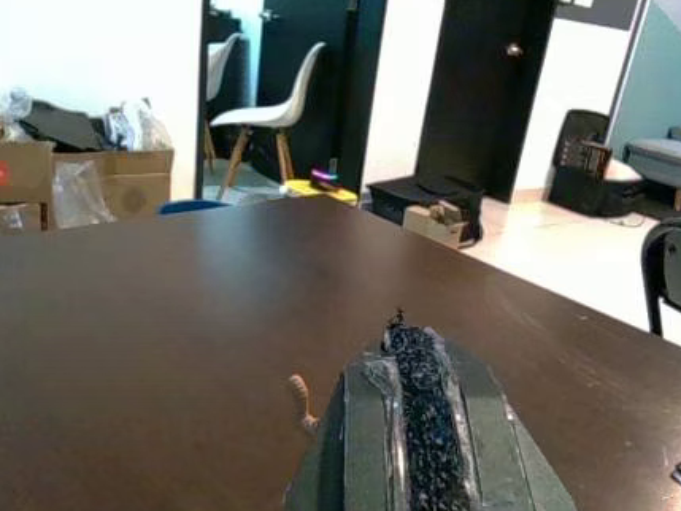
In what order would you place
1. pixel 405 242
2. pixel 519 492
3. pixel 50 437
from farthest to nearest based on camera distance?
pixel 405 242, pixel 50 437, pixel 519 492

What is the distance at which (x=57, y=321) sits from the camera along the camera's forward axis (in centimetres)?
45.1

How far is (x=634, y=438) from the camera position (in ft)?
1.31

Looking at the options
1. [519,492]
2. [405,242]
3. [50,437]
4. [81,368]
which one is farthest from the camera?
[405,242]

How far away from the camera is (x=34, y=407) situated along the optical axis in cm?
36.0

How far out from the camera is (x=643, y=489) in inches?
13.92

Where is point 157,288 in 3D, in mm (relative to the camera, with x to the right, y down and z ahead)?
(-147, 27, 520)

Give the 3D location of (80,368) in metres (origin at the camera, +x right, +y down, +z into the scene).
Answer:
(-0.162, 0.071, 0.400)

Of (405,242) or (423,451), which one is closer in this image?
(423,451)

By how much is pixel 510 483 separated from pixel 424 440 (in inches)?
0.43

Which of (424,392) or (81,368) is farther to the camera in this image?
(81,368)

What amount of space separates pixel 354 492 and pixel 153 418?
1.048ft

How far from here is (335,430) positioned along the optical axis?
0.268 feet

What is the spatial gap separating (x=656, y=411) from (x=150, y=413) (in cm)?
33.1

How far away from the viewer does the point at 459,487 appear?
2.82 inches

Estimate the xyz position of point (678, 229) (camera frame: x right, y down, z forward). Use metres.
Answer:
(0.446, -0.034, 0.846)

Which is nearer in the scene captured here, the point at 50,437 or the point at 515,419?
the point at 515,419

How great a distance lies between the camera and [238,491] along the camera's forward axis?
12.47 inches

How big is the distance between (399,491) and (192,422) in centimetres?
31.5

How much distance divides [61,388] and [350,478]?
35.4cm

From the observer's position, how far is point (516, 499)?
0.07 m

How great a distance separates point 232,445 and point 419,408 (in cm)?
28.8

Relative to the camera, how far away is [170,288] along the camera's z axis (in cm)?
52.3
